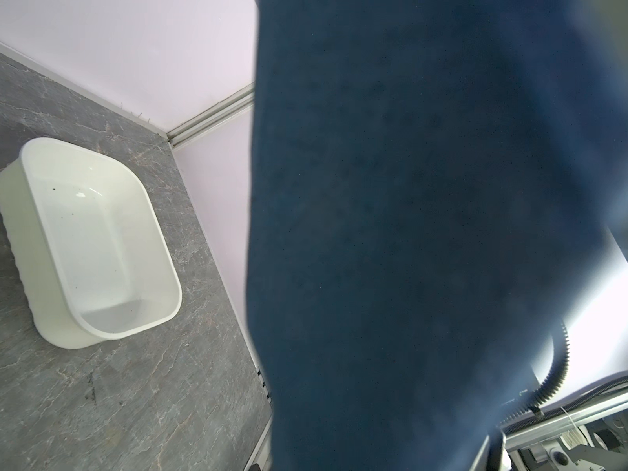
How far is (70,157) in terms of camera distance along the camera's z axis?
372 millimetres

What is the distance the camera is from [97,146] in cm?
49.1

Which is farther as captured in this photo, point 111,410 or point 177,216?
point 177,216

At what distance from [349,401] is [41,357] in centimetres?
38.5

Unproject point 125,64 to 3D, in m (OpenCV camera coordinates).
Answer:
(-0.364, -0.309, 0.530)

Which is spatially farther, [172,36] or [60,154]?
[172,36]

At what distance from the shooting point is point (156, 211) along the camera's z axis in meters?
0.562

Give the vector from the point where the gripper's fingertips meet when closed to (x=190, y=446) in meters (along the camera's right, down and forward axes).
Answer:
(-0.190, 0.249, 0.321)

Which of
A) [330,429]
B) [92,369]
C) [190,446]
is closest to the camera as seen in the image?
[330,429]

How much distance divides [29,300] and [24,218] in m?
0.083

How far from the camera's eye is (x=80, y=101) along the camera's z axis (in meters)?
0.495

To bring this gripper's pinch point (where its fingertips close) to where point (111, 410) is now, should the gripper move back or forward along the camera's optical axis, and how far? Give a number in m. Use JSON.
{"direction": "forward", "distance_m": 0.246}

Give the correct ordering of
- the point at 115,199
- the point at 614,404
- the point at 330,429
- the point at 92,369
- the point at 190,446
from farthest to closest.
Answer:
1. the point at 614,404
2. the point at 115,199
3. the point at 190,446
4. the point at 92,369
5. the point at 330,429

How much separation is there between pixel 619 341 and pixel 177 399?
96.2 cm

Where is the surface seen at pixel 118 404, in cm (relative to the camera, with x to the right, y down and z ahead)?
(-24.4, 19.8, 35.0)

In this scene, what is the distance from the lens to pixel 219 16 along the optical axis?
0.522 meters

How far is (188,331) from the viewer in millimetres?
508

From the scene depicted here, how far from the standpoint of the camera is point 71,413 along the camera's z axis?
0.304m

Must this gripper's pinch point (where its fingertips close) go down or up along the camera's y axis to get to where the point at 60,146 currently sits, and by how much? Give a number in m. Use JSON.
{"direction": "up", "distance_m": 0.154}

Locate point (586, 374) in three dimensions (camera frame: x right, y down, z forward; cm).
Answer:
(66.8, 31.8, 61.3)

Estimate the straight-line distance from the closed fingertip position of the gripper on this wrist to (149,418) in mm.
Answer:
408

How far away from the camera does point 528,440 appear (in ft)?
1.985

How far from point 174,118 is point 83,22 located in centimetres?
28.0

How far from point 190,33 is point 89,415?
1.965 ft

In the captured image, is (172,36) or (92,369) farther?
(172,36)

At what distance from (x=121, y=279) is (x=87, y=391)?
148 millimetres

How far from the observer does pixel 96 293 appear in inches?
14.98
